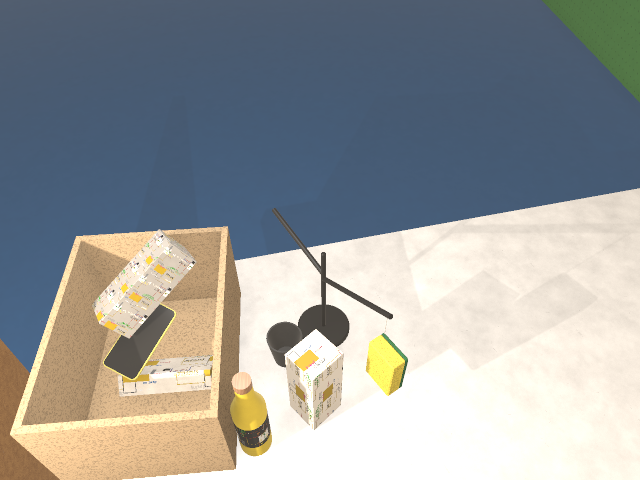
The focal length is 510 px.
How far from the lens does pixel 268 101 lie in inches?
124.24

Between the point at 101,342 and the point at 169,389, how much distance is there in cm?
22.8

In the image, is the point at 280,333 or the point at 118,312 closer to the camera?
the point at 118,312

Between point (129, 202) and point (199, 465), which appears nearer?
point (199, 465)

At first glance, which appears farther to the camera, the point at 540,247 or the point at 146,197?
the point at 146,197

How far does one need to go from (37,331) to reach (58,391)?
1.33 metres

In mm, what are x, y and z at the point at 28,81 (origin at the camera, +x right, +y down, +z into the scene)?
(-1915, -1041, 3340)

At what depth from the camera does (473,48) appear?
3.61 meters

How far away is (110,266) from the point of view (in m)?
1.07

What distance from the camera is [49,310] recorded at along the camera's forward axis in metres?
2.09

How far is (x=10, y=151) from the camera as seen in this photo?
2824 millimetres

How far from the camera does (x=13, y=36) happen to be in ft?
12.43

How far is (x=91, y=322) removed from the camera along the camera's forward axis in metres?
1.03

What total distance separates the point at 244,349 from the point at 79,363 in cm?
31.9

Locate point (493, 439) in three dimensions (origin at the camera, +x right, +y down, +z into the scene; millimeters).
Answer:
(324, 373, 951)

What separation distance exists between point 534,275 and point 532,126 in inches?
79.60

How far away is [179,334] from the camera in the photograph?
1108 mm

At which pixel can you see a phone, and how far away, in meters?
[139, 344], 0.961 meters
